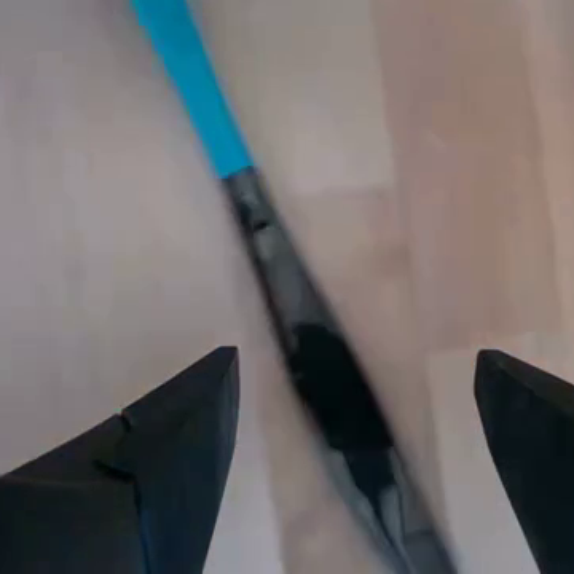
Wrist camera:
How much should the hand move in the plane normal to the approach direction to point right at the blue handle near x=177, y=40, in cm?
4.5 centimetres left; 6.8 centimetres up
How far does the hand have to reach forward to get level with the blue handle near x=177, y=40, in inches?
1.8 inches
